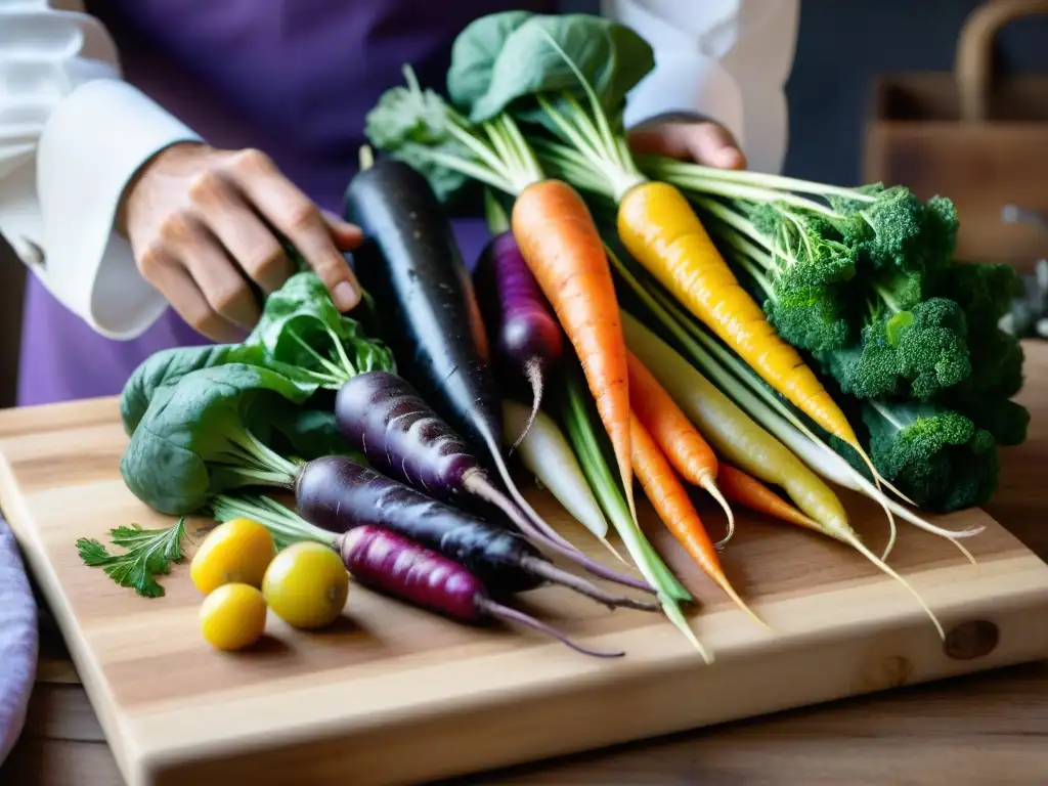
**closer one? the rolled-up white cuff at (x=93, y=200) / the purple beet at (x=436, y=455)
Use a full sentence.**
Between the rolled-up white cuff at (x=93, y=200) and the purple beet at (x=436, y=455), the lens is nearest to the purple beet.

**Quick one: depth of the yellow carrot at (x=718, y=296), in mm? Use a full sentence.**
The yellow carrot at (x=718, y=296) has a depth from the camera of 916 mm.

**Estimate the true distance between the orange carrot at (x=580, y=299) and the rolled-up white cuff at (x=93, y=200). Give it in mm. Use a full sentence.**
The direct distance between the orange carrot at (x=580, y=299) and the rolled-up white cuff at (x=93, y=200) works out to 311 mm.

**Say the depth of the broccoli floret at (x=906, y=353). Give it in mm. Use a full sentence.**
The broccoli floret at (x=906, y=353) is at a depth of 833 mm.

**From where this photo was taken, how far away is the orange carrot at (x=580, y=299), in mm? Use a full sentence.**
The orange carrot at (x=580, y=299) has a depth from the camera of 914 mm.

**Is the surface at (x=381, y=24) located more distant from the camera compared to the surface at (x=213, y=442)?**
yes

**Does the gap between the lens and the surface at (x=452, y=151) exceed 800 mm?**
yes

**The surface at (x=742, y=62) is how far from the camera, in mm? Use a full sentence.**
The surface at (x=742, y=62) lies at roughly 1271 mm from the camera.

